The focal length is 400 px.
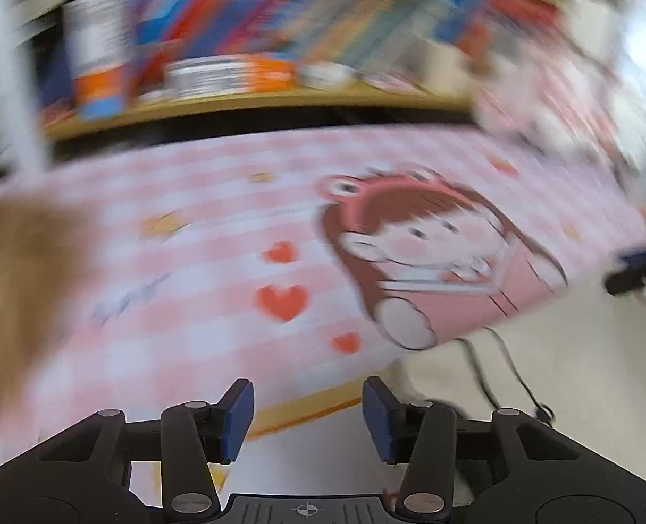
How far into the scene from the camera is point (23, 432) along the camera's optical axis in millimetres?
153

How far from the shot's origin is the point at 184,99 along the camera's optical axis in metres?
0.414

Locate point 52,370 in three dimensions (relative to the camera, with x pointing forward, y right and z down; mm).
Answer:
(186, -157, 61)

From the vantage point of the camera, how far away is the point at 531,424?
8.1 cm

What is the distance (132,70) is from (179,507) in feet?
1.581

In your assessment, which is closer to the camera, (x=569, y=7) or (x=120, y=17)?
(x=120, y=17)

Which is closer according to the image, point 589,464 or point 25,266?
point 589,464

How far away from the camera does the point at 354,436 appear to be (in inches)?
7.32

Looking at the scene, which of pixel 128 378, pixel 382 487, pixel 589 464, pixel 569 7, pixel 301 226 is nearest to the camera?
pixel 589 464

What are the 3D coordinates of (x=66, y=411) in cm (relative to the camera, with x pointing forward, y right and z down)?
(16.9, -13.8, 7.8)

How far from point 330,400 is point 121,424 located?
13.6 centimetres

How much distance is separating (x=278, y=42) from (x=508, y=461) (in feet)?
1.728

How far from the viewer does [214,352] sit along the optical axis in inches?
8.44

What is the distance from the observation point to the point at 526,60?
0.489 metres

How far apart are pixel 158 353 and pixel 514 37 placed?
686mm

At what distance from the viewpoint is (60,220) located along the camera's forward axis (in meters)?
0.281

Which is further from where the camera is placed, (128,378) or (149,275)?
(149,275)

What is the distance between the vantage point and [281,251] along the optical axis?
285 millimetres

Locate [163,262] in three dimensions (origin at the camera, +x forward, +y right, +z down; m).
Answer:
(0.264, -0.112, -0.001)

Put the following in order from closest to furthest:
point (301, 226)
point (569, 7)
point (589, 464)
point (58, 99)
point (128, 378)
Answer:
1. point (589, 464)
2. point (128, 378)
3. point (301, 226)
4. point (58, 99)
5. point (569, 7)

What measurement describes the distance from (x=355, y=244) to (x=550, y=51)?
482mm

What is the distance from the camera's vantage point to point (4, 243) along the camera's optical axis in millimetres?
211

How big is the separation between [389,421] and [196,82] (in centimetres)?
43.1
